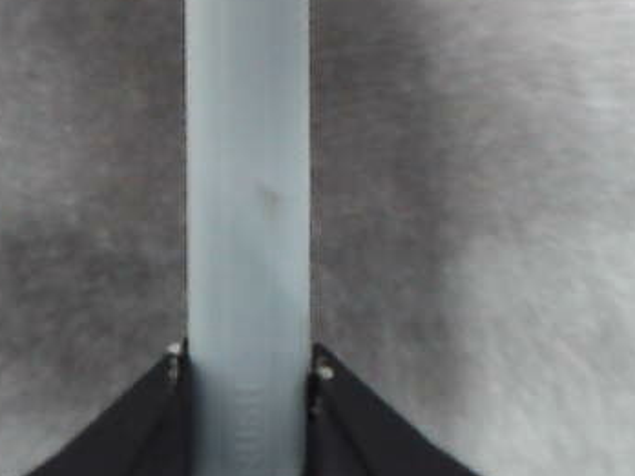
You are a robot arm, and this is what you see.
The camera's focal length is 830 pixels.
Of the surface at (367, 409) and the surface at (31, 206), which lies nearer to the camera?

The surface at (367, 409)

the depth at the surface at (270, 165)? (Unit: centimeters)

11.3cm

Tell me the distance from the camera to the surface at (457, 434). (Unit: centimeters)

16.7cm

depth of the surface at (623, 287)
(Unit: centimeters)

17.8cm

